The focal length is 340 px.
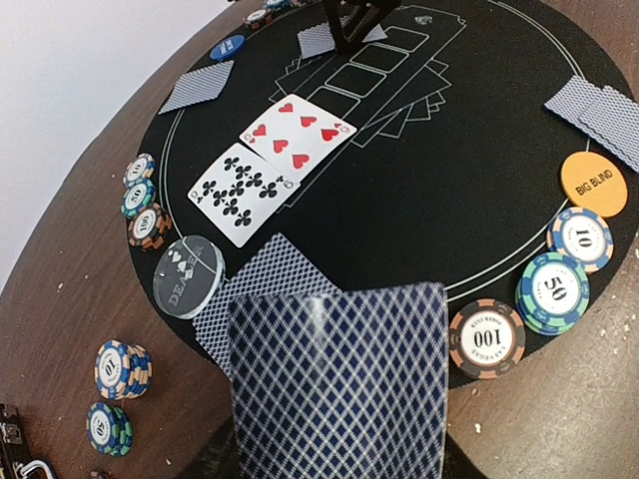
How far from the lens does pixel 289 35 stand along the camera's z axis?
325 mm

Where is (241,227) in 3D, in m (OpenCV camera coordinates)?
(-0.061, -0.016, 0.228)

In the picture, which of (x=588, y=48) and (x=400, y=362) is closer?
(x=400, y=362)

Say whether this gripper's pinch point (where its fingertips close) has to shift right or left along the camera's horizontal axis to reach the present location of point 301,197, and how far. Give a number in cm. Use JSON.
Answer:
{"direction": "left", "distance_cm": 2.0}

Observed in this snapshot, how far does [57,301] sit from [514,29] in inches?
21.27

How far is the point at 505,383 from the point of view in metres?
0.146

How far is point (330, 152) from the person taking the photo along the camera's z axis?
23.3 centimetres

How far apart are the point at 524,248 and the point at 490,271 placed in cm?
2.5

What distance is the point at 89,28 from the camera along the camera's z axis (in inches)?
11.93

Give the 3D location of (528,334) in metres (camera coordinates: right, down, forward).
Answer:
(0.103, 0.044, 0.148)

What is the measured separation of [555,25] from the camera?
0.227m

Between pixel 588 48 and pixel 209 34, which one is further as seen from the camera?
pixel 209 34

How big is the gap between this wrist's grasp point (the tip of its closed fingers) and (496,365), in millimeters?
93

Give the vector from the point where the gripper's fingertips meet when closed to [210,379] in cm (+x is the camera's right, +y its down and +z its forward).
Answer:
(-7.7, 3.0, 10.2)

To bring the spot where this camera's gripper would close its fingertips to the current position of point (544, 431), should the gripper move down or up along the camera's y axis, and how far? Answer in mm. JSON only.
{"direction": "down", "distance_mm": 39}

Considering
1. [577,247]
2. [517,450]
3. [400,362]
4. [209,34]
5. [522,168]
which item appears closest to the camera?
[400,362]

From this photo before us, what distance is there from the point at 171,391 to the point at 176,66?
1.374 ft

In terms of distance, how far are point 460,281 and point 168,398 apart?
7.97 inches

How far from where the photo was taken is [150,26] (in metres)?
0.370

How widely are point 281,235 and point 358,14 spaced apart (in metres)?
0.223

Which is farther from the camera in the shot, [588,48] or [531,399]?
[588,48]

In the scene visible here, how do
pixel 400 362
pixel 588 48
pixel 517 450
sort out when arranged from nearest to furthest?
pixel 400 362
pixel 517 450
pixel 588 48

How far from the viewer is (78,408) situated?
218 millimetres

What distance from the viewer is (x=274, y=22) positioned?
0.352 metres

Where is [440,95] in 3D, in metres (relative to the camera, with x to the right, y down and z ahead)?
(0.085, -0.117, 0.227)

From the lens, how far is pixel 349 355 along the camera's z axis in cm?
6.0

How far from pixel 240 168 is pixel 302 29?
7.93 inches
